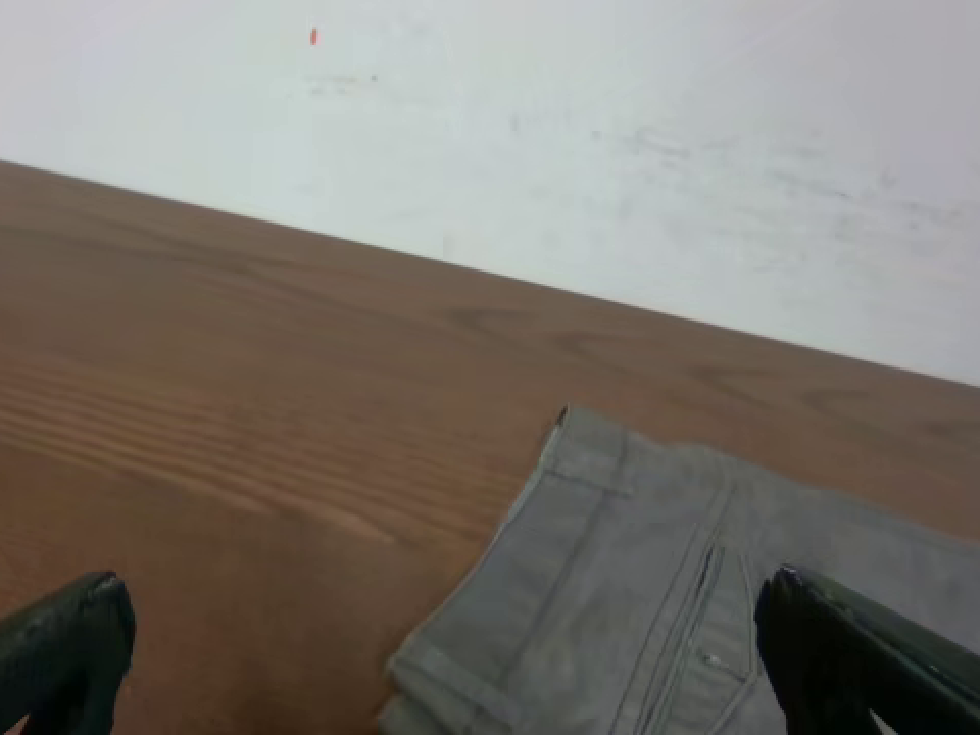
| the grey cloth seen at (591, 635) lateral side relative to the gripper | right |
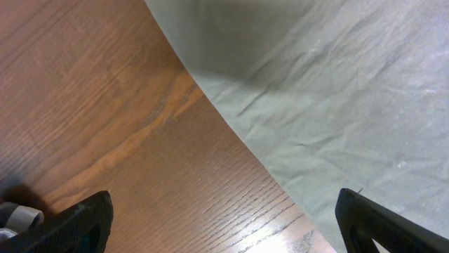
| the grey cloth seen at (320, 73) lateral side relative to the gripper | right |
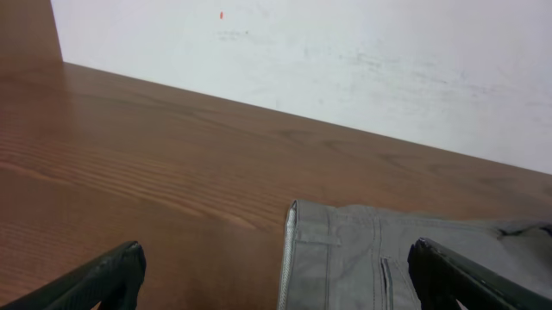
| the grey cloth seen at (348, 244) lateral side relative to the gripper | right |
